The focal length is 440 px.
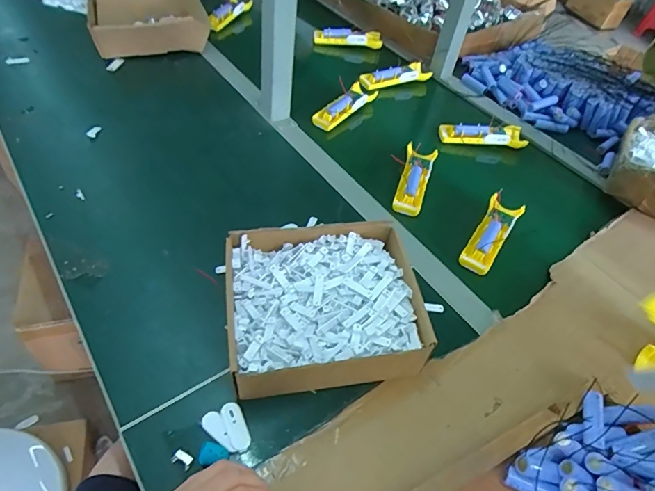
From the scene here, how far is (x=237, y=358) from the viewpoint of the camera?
0.440 meters

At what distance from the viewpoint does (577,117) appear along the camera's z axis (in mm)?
883

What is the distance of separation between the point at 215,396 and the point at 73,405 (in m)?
0.895

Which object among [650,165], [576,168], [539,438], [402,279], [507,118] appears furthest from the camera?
[507,118]

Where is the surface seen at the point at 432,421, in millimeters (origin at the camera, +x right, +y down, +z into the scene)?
(110, 185, 461)

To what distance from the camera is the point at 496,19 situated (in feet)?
3.518

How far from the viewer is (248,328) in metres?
0.468

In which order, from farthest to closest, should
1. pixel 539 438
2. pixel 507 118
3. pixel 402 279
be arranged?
pixel 507 118
pixel 402 279
pixel 539 438

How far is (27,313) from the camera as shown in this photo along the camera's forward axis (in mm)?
1024

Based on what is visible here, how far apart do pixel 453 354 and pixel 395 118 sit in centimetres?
67.9

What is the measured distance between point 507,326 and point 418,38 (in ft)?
2.544

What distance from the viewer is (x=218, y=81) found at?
0.844 metres

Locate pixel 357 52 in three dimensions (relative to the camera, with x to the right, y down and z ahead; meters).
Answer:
(0.070, -0.457, 1.036)

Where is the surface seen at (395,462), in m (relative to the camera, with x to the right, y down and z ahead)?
(0.067, 0.213, 0.429)

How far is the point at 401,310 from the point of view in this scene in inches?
18.96

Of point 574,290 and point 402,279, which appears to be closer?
point 402,279

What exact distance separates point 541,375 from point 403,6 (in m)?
0.886

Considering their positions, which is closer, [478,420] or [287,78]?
[478,420]

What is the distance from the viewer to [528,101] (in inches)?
35.03

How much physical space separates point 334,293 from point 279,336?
80 mm

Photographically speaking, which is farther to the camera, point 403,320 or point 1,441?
point 1,441

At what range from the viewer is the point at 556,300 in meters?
0.587

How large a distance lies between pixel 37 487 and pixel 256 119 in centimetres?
91.0
